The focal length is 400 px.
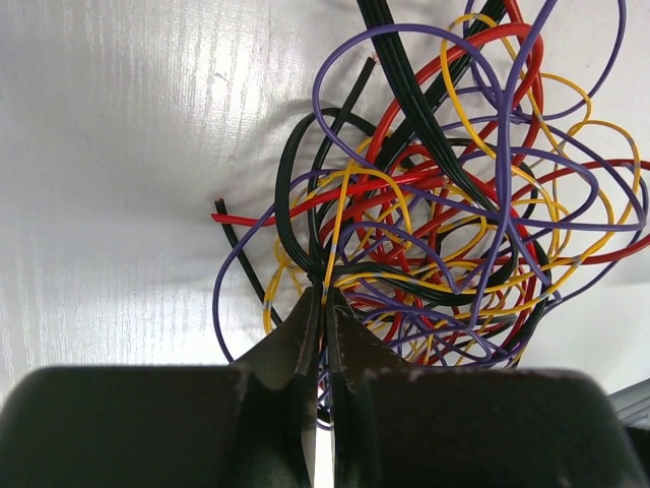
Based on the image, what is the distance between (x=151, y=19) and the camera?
0.10m

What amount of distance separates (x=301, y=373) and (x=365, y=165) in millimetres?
88

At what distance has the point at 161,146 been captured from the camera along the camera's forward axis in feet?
0.40

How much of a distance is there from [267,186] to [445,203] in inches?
2.59

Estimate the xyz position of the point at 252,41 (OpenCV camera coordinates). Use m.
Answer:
(-0.023, -0.063, 0.119)

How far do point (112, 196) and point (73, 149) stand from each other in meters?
0.02

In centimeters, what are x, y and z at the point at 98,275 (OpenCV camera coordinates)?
(-7.5, 0.8, 13.0)

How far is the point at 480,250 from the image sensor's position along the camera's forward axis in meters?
0.20

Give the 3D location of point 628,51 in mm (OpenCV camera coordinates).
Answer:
(152, -100, 199)

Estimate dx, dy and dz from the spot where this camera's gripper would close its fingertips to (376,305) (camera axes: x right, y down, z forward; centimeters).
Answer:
(2.3, 0.7, 2.4)

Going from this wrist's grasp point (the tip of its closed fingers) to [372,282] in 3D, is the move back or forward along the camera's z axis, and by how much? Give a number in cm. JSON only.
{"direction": "forward", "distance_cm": 3.0}

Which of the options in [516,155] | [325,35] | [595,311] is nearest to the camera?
[325,35]

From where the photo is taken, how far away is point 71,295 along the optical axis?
12.9 centimetres

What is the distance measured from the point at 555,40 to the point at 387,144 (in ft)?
0.33

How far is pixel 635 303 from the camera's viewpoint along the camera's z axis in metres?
0.36

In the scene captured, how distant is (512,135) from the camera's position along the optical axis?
18.5cm

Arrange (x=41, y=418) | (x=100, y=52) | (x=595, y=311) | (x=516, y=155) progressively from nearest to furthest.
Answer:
1. (x=41, y=418)
2. (x=100, y=52)
3. (x=516, y=155)
4. (x=595, y=311)

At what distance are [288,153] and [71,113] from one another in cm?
6.2

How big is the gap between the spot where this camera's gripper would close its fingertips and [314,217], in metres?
0.03

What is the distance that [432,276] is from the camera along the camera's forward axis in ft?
0.58

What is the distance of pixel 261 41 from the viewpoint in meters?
0.12

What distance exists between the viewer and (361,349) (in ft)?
0.29

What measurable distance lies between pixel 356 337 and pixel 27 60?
0.11 m

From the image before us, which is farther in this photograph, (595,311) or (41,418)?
(595,311)

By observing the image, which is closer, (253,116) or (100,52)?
(100,52)

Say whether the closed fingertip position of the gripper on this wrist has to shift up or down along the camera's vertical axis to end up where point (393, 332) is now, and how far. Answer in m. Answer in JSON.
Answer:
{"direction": "down", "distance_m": 0.021}

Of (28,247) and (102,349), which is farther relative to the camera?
(102,349)
